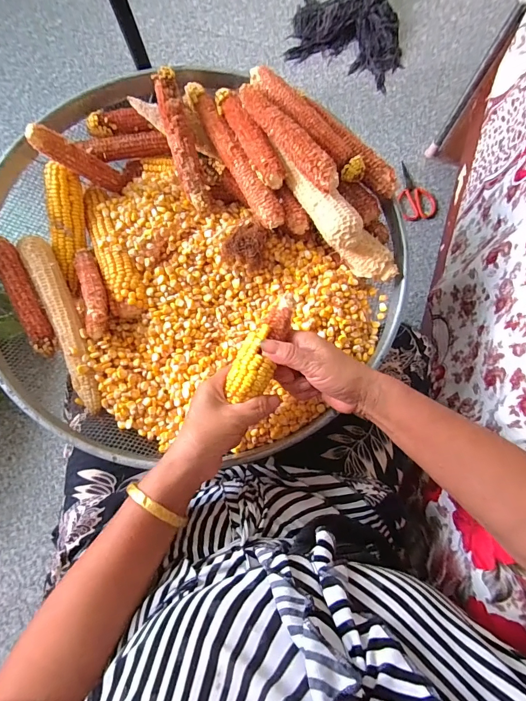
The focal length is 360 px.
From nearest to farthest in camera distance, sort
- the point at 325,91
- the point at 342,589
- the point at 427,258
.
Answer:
the point at 342,589
the point at 427,258
the point at 325,91

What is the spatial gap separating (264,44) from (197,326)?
105.7cm

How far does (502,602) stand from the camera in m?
0.32

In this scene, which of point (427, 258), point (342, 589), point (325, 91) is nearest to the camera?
point (342, 589)

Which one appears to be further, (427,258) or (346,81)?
(346,81)

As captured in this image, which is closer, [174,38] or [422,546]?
[422,546]

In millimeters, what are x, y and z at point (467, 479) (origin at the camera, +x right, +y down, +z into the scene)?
(176, 112, 313)

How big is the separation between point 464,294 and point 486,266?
56mm

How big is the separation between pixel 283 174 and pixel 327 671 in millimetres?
447

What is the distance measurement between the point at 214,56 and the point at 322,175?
0.96m

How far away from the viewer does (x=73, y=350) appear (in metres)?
0.41

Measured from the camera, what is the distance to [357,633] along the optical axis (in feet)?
0.67

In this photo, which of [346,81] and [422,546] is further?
[346,81]

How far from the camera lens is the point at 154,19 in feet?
3.52

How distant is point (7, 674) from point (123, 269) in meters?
0.39

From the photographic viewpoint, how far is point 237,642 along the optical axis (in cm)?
20.2

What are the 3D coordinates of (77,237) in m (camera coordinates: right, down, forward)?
(-0.241, -0.146, 0.464)

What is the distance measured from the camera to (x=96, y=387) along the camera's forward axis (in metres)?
0.41

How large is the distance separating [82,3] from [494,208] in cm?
132.6

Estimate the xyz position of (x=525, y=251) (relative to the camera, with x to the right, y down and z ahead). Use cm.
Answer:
(30.8, -11.5, 43.2)

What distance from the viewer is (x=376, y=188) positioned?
1.442 feet

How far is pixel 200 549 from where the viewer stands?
31.2 cm

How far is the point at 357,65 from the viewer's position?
1.04 m
